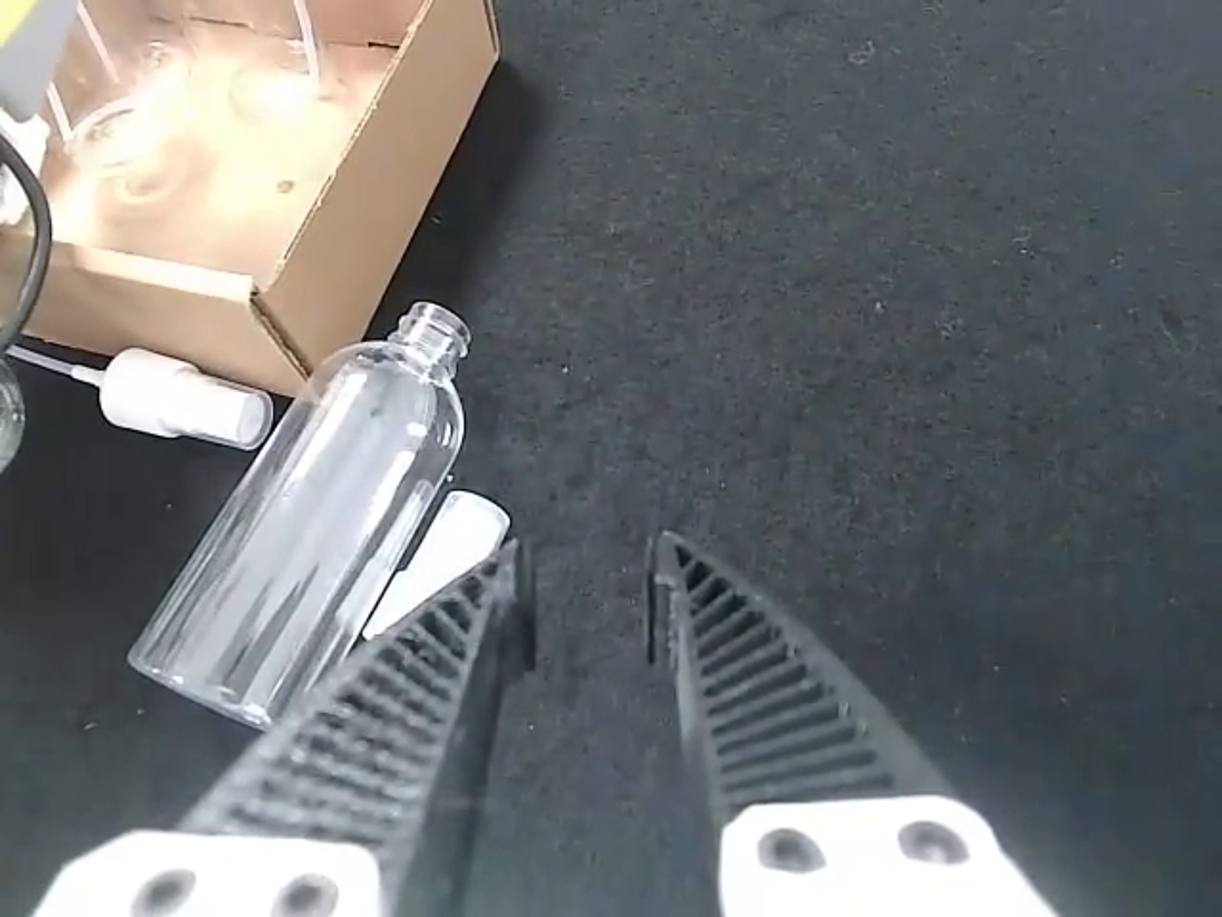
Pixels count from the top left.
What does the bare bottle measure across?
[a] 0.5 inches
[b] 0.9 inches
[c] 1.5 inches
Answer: [c] 1.5 inches
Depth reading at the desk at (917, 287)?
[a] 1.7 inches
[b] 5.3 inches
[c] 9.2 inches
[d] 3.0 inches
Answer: [c] 9.2 inches
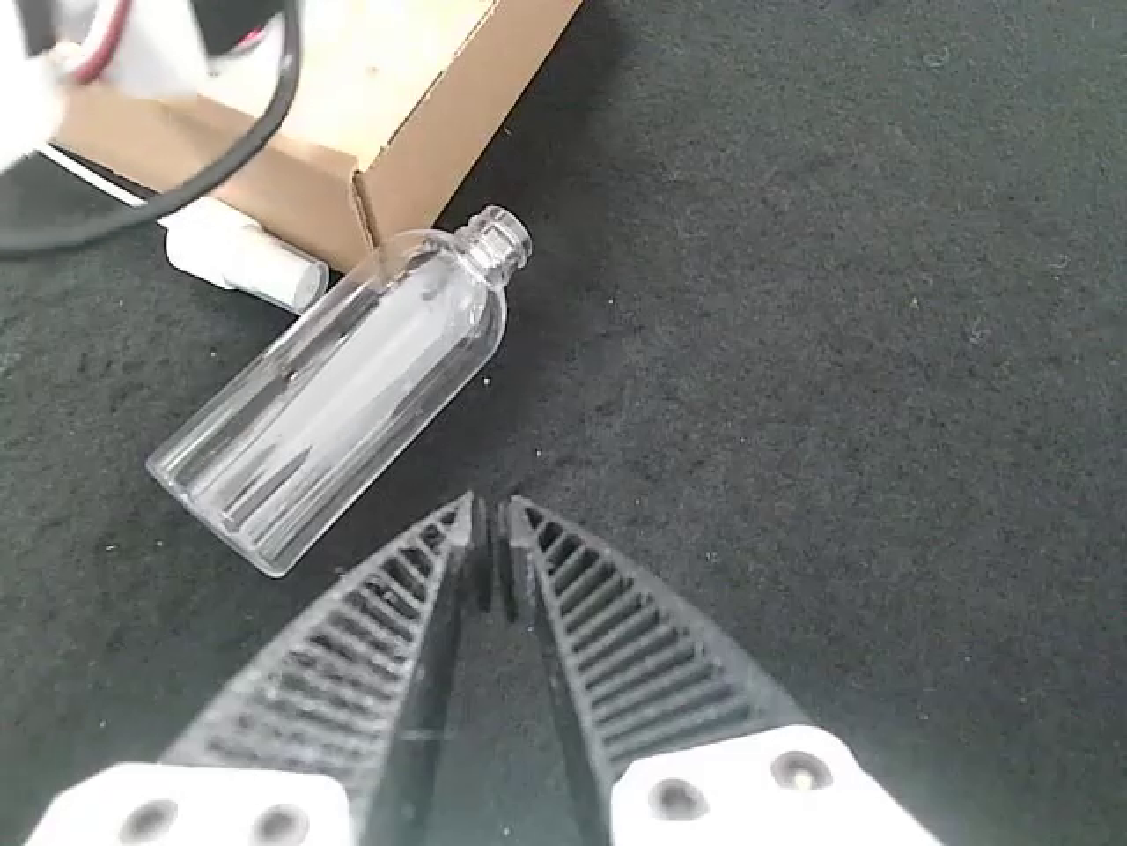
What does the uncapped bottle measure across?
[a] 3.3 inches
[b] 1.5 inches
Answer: [b] 1.5 inches
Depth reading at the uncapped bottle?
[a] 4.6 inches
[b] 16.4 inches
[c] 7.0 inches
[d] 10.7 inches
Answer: [c] 7.0 inches
